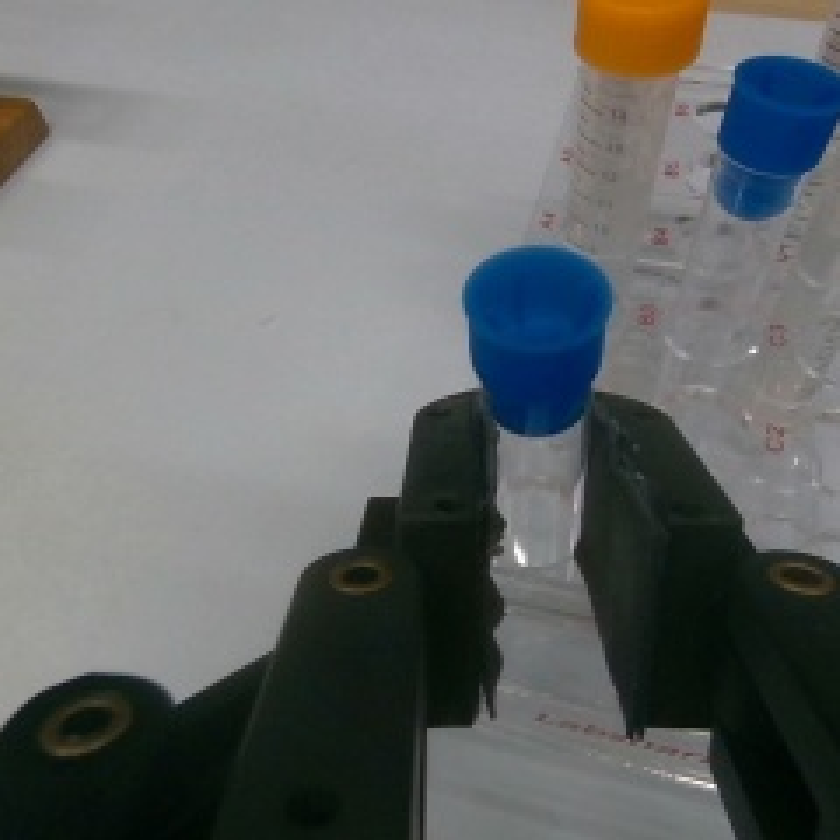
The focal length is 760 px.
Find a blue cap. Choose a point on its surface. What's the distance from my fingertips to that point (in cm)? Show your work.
Where the fingertips would meet: at (521, 463), depth: about 11.2 cm
Blue cap: at (537, 295), depth: about 7.4 cm
Forward = object depth - fingertip depth = 7.4 - 11.2 = -3.8 cm
Right of the fingertips: about -0.1 cm
Down from the fingertips: about -1.9 cm
Total distance = sqrt(forward^2 + right^2 + down^2) = sqrt((-3.8)^2 + (-0.1)^2 + (-1.9)^2) = 4.2 cm
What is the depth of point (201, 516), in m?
0.20
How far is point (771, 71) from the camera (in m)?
0.11
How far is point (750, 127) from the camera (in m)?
0.11
